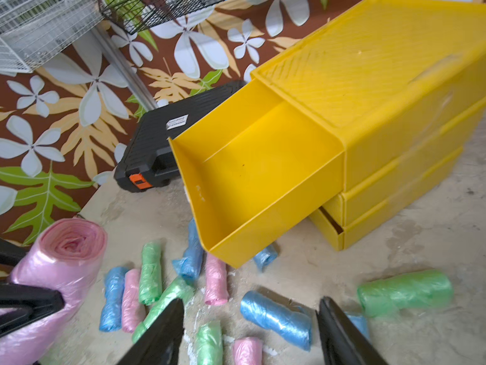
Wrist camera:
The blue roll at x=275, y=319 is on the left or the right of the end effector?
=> Right.
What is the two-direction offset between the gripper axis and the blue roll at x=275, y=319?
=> 3.3 cm right and 18.8 cm down.
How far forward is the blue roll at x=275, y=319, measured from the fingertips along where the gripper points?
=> 12.2 cm.
